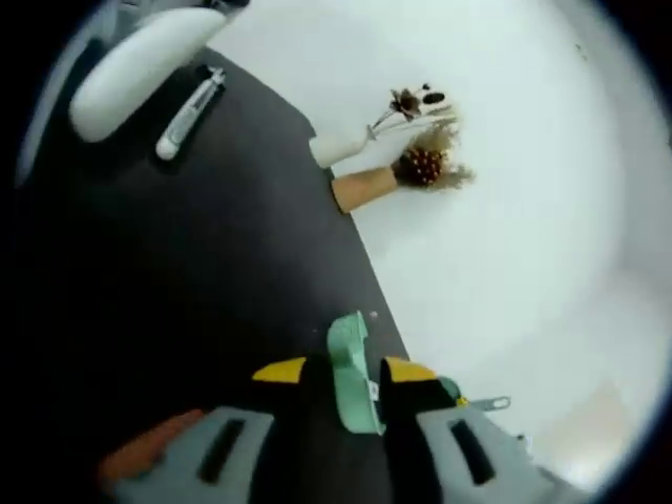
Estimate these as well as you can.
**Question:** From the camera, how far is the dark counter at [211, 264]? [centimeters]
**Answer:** about 10 centimeters

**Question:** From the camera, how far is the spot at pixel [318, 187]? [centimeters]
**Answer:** about 37 centimeters

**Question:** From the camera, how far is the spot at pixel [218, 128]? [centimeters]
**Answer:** about 13 centimeters

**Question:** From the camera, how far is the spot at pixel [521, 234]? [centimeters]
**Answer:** about 60 centimeters

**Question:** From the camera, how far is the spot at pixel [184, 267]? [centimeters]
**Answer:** about 8 centimeters

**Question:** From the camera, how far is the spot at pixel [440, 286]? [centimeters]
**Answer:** about 71 centimeters

